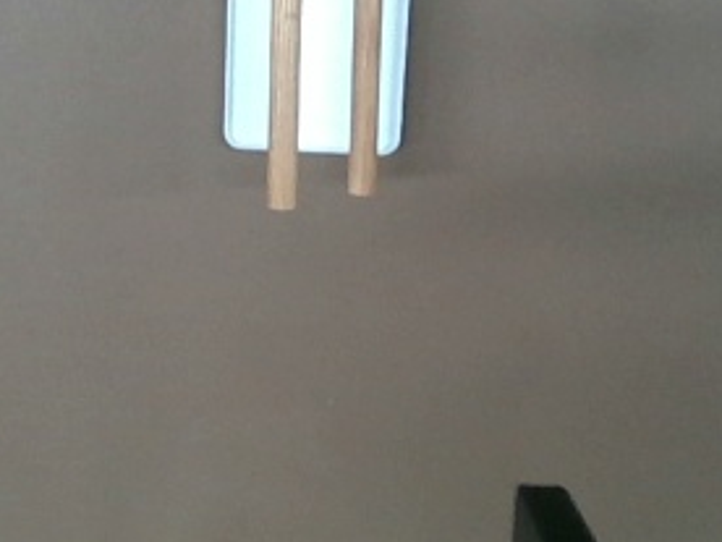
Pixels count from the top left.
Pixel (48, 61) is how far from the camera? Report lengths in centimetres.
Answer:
58.7
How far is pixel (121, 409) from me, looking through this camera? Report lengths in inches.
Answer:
26.3
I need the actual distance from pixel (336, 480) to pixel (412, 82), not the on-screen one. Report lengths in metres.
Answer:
0.270
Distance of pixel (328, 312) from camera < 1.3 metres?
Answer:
yes
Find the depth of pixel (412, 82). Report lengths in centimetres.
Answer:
60.2
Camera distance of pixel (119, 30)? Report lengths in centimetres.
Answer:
58.2
